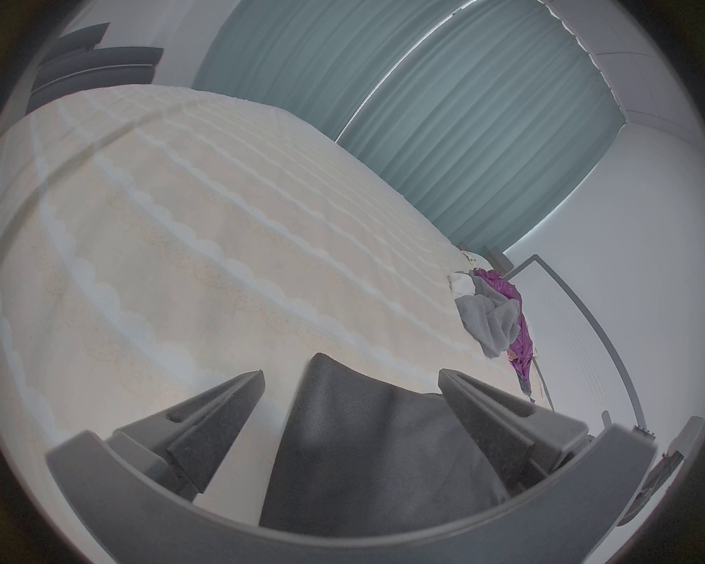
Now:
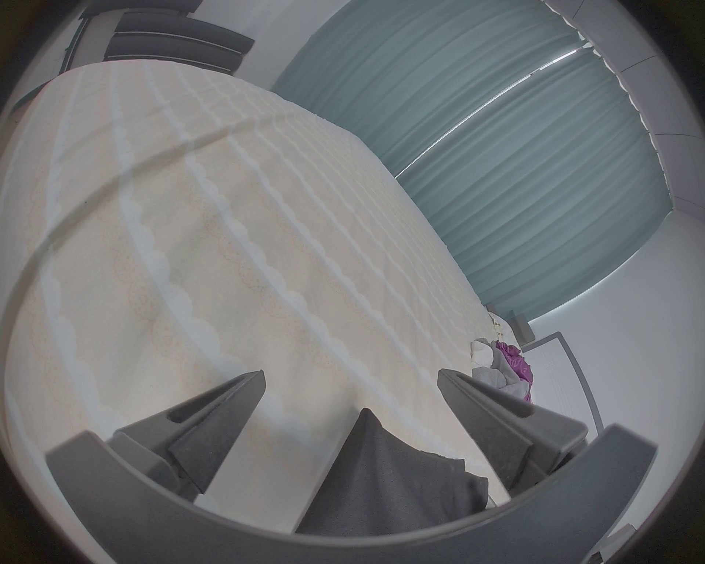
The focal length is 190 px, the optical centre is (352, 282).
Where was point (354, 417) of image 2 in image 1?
[304, 365]
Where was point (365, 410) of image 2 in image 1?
[318, 355]
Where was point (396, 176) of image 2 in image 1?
[335, 140]
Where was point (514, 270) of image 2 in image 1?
[477, 205]
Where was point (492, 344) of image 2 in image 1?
[470, 273]
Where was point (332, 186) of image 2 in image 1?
[253, 148]
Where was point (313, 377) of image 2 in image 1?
[235, 324]
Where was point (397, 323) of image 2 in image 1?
[348, 259]
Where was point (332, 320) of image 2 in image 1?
[257, 261]
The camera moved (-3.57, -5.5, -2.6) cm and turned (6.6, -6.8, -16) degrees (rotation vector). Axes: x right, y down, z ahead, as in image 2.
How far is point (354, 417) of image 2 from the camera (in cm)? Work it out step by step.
Match in image 1: (304, 365)
Lens distortion: too large to triangulate
Depth: about 14.3 cm
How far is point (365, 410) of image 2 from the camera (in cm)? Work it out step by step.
Match in image 1: (318, 355)
Lens distortion: too large to triangulate
Depth: about 14.8 cm
